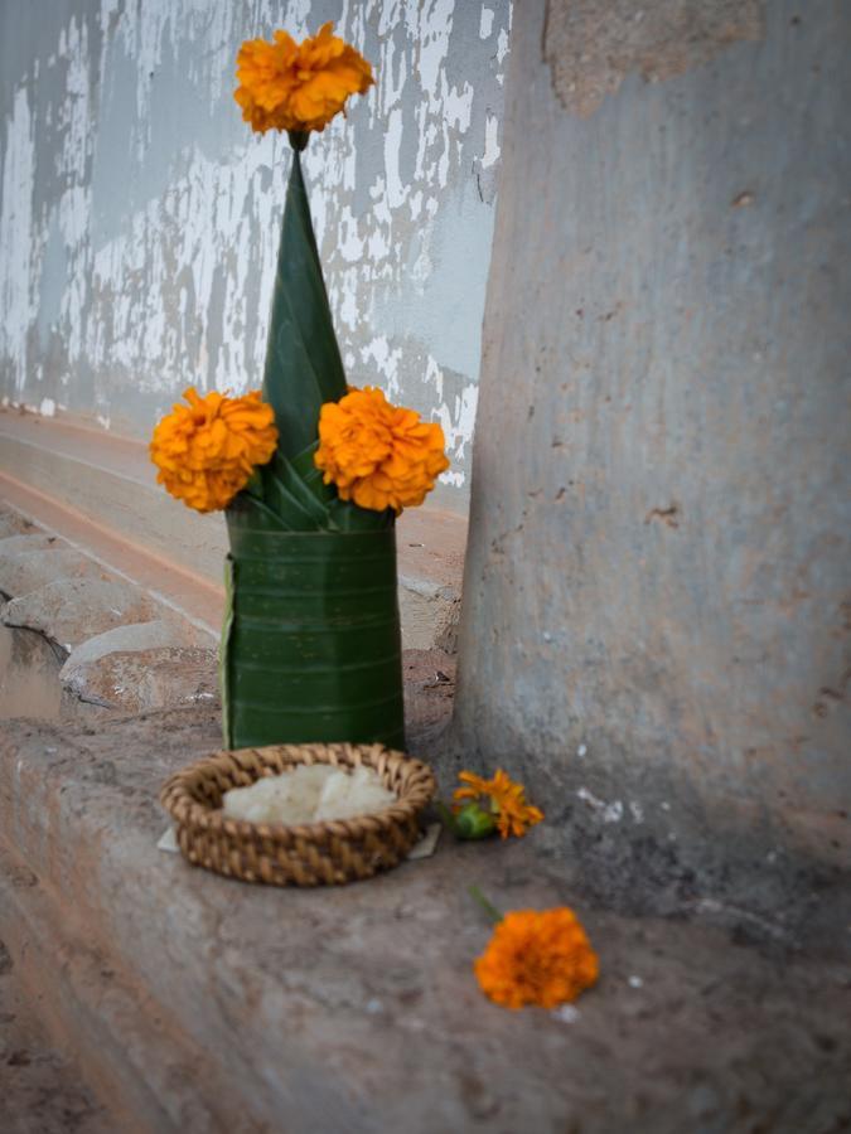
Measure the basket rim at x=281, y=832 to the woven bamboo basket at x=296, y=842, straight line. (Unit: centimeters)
0.6 cm

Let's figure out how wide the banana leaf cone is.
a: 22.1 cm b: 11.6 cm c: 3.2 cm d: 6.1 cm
d

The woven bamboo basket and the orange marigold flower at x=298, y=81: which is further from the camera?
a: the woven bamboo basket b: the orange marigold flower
b

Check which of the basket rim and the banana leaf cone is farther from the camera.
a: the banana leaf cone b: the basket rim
a

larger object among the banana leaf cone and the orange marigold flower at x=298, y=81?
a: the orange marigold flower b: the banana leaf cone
b

